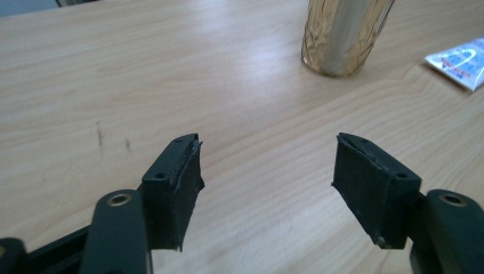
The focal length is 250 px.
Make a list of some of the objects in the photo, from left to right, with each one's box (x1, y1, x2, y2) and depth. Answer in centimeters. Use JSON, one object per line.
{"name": "amber glass cup", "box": [301, 0, 394, 76], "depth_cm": 23.6}
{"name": "white plastic packet", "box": [425, 38, 484, 91], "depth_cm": 26.5}

